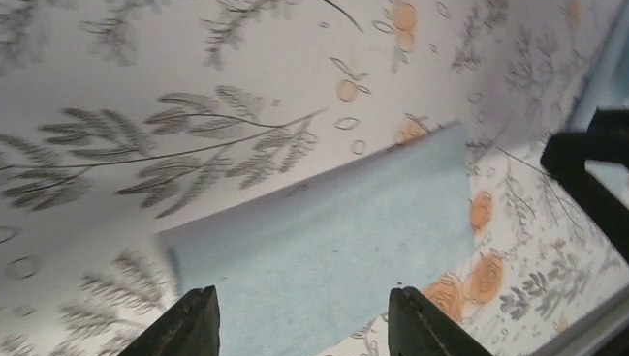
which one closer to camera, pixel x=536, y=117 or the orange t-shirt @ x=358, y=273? orange t-shirt not visible
How do pixel x=24, y=320 and pixel x=548, y=166 compare, which is closer to the camera? pixel x=24, y=320
From the viewpoint of this shot, is the light-blue cloth @ x=338, y=247 under 300 mm away? yes
